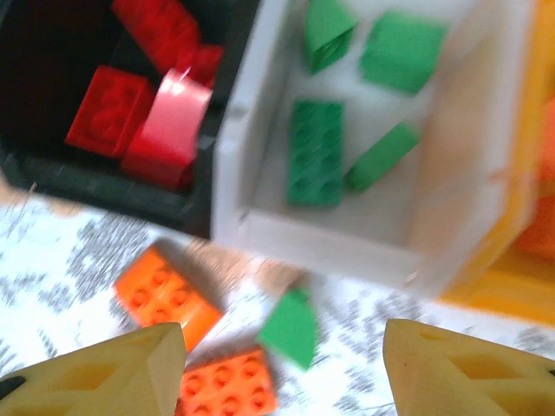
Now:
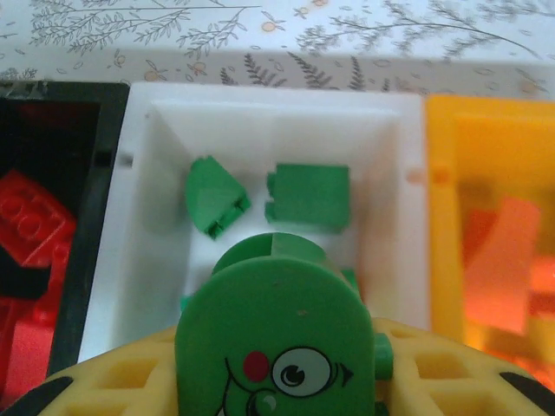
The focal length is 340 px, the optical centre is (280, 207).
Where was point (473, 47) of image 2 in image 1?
out of view
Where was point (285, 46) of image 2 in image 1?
out of view
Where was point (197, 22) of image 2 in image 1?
out of view
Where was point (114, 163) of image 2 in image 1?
out of view
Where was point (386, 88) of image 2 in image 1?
out of view
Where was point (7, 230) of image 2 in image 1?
[141, 28]
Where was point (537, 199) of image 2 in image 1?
out of view
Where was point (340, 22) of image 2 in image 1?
out of view
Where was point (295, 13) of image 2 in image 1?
out of view
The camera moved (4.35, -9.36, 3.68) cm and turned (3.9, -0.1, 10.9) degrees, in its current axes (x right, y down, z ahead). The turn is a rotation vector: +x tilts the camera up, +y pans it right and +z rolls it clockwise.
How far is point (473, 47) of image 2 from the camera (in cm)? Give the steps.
Same point in image 1: out of view, so can't triangulate
Estimated depth ≈ 22.8 cm
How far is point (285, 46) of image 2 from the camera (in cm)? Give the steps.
Same point in image 1: out of view, so can't triangulate
Estimated depth ≈ 23.3 cm
